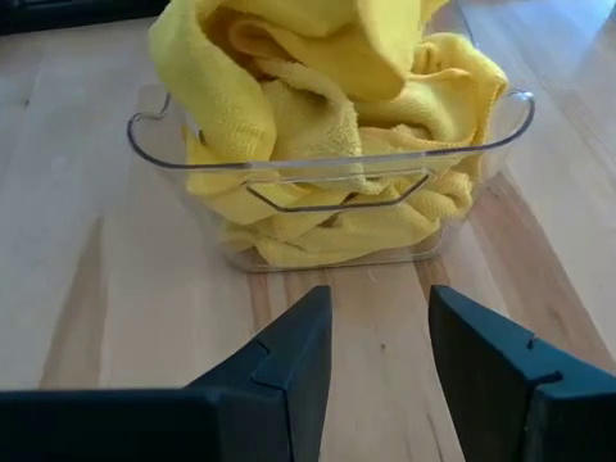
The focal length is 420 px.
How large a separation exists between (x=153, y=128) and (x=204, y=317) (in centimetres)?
17.0

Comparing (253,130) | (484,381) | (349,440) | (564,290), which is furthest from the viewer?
(564,290)

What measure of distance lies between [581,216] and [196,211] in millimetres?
255

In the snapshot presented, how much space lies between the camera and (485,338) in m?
0.07

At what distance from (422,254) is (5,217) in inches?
10.98

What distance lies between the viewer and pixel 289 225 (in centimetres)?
20.9

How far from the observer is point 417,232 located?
21.6 centimetres

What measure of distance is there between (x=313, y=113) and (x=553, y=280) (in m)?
0.17

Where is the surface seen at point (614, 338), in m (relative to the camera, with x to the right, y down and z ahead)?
(0.168, 0.059, 0.214)

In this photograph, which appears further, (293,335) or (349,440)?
(349,440)

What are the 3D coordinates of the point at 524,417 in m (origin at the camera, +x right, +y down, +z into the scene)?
(0.032, 0.028, 0.058)

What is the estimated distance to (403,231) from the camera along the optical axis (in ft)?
0.70

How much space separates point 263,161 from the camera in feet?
0.60

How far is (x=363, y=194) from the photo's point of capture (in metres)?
0.20

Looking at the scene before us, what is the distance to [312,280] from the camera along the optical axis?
9.90 inches

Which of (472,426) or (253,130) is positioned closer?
(472,426)

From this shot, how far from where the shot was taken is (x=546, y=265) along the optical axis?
0.793 ft

